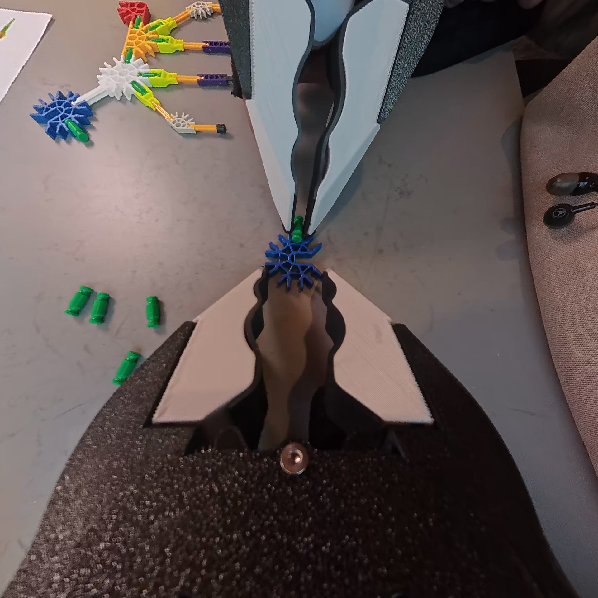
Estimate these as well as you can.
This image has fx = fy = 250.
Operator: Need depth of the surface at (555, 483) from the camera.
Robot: 12.8 centimetres
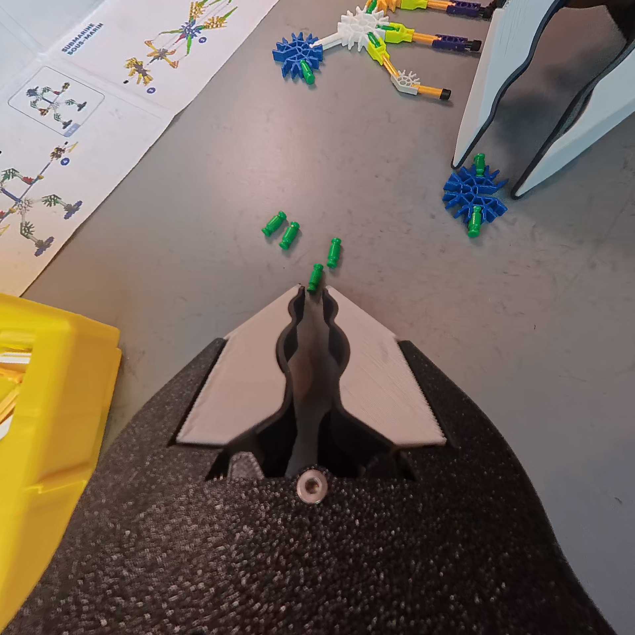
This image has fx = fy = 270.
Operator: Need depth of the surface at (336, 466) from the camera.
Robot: 13.4 centimetres
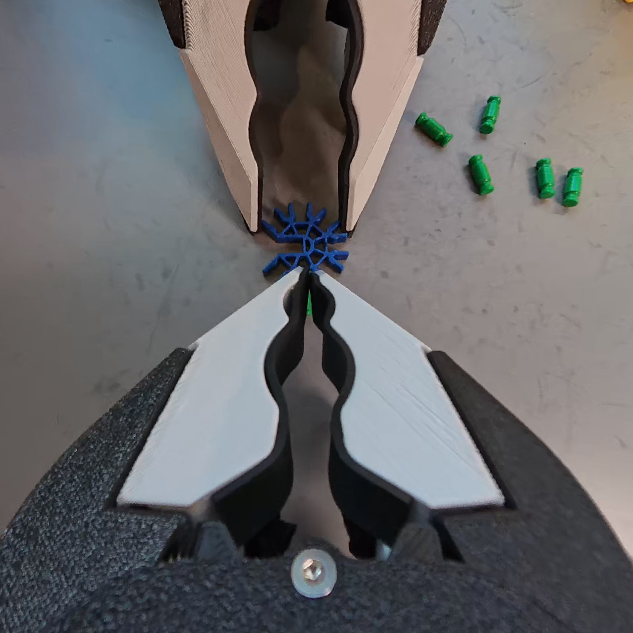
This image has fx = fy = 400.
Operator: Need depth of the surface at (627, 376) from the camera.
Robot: 16.8 centimetres
